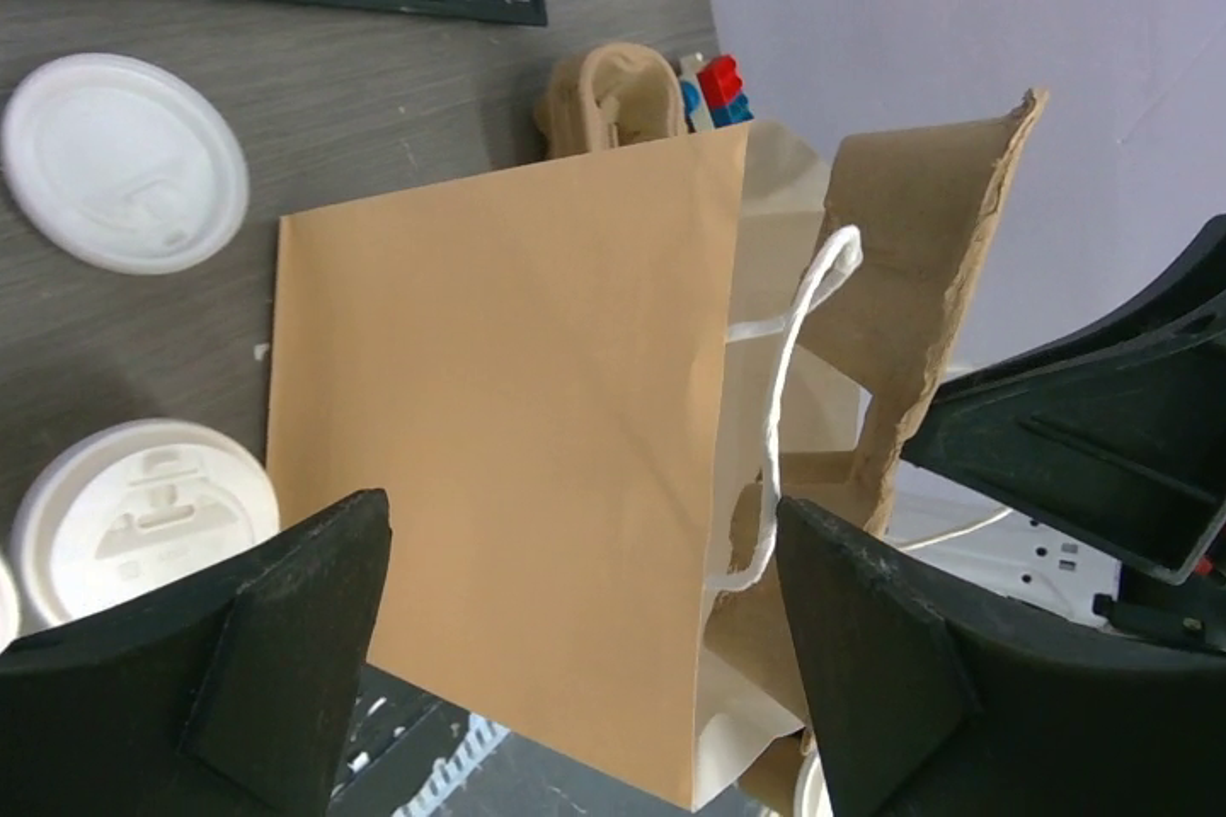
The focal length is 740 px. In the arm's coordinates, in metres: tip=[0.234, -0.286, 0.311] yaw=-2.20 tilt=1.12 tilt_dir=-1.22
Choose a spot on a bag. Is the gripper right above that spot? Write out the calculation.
Bag: at (515, 383)
Where the gripper would land: (204, 451)
Error right in the image ≈ 0.071 m
Error up in the image ≈ 0.025 m
Image right, in the arm's axes = (cos(yaw), sin(yaw)) = (cos(-2.20), sin(-2.20)) = (-0.589, -0.808)
Image up, in the arm's axes = (-sin(yaw), cos(yaw)) = (0.808, -0.589)
Move = error right · image right + error up · image up = 0.071 · (-0.589, -0.808) + 0.025 · (0.808, -0.589) = (-0.022, -0.072) m
Goal = tip + move = (0.234, -0.286) + (-0.022, -0.072) = (0.212, -0.358) m
Distance to move = √((-0.022)² + (-0.072)²) = 0.075 m
Lined up (within 0.02 m)? 0.075 ≥ 0.02, so no
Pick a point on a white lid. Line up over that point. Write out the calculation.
White lid: at (123, 165)
Where the gripper would land: (204, 451)
Error right in the image ≈ -0.007 m
Error up in the image ≈ 0.120 m
Image right, in the arm's axes = (cos(yaw), sin(yaw)) = (cos(-2.20), sin(-2.20)) = (-0.589, -0.808)
Image up, in the arm's axes = (-sin(yaw), cos(yaw)) = (0.808, -0.589)
Move = error right · image right + error up · image up = -0.007 · (-0.589, -0.808) + 0.120 · (0.808, -0.589) = (0.101, -0.065) m
Goal = tip + move = (0.234, -0.286) + (0.101, -0.065) = (0.335, -0.351) m
Distance to move = √(0.101² + (-0.065)²) = 0.120 m
Lined up before moving (within 0.02 m)? 0.120 ≥ 0.02, so no
